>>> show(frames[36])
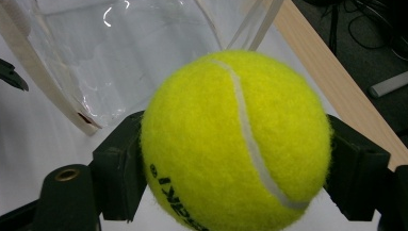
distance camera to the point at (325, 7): 1.4 m
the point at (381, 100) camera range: 1.2 m
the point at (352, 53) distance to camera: 1.3 m
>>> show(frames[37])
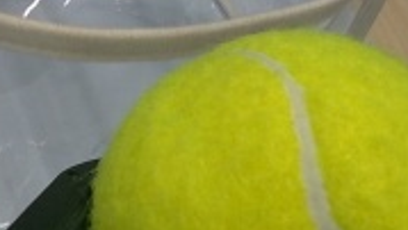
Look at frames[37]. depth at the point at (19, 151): 0.3 m
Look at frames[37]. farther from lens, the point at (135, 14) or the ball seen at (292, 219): the point at (135, 14)
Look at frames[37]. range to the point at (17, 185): 0.3 m
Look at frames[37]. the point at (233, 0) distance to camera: 0.4 m
